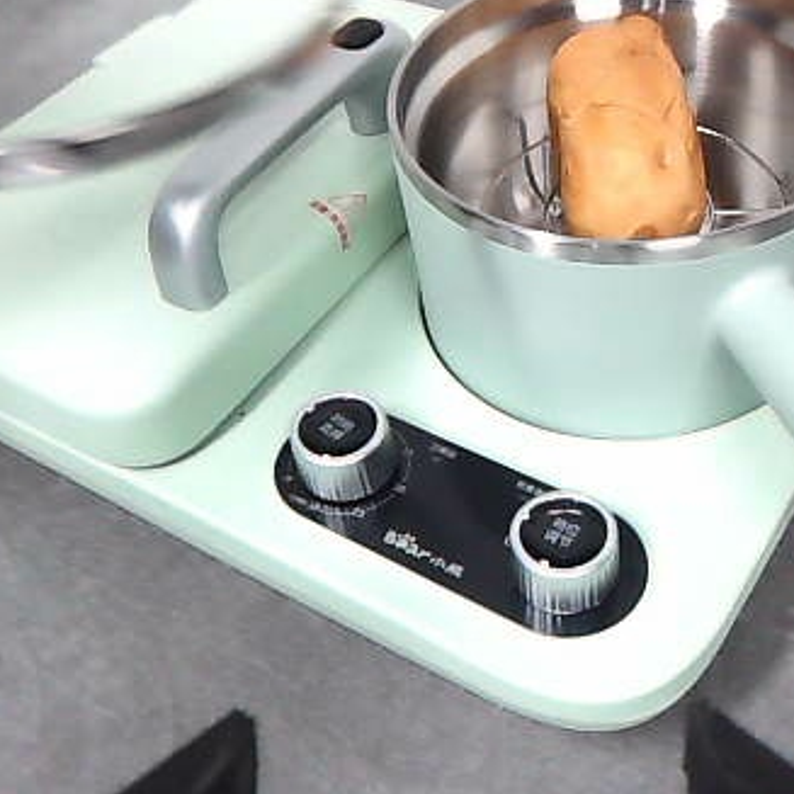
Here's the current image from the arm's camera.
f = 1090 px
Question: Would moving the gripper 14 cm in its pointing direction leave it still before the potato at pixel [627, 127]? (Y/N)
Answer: Y.

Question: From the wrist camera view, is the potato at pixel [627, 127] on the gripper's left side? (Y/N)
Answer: N.

